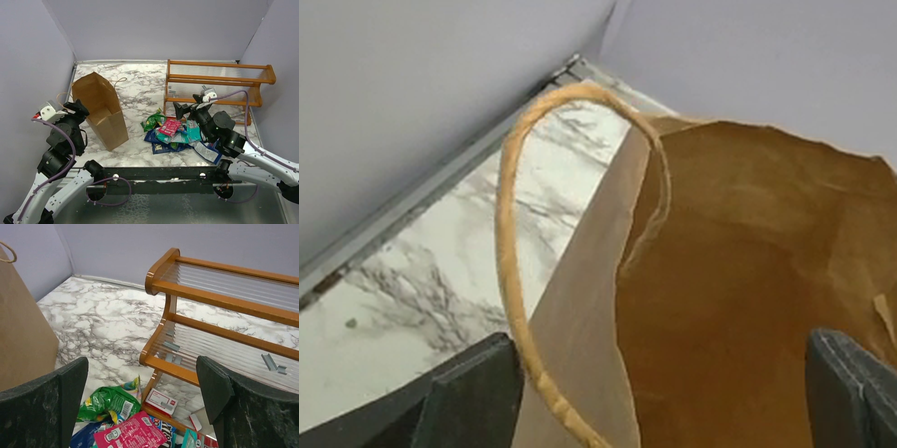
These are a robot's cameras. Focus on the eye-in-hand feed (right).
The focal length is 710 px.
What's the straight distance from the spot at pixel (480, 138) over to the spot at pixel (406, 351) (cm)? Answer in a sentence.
A string stretched from the spot at pixel (480, 138) to the spot at pixel (406, 351) would measure 24.7 cm.
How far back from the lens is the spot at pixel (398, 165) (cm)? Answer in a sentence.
The spot at pixel (398, 165) sits 59.1 cm from the camera.
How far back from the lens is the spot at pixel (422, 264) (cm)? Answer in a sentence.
Relative to the camera, the spot at pixel (422, 264) sits at a depth of 57.0 cm.
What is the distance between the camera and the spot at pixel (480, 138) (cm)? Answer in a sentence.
The distance from the camera to the spot at pixel (480, 138) is 69.4 cm.
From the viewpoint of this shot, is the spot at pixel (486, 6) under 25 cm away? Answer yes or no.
no
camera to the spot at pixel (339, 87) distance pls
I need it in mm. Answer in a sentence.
Looking through the camera, the spot at pixel (339, 87) is about 460 mm away.
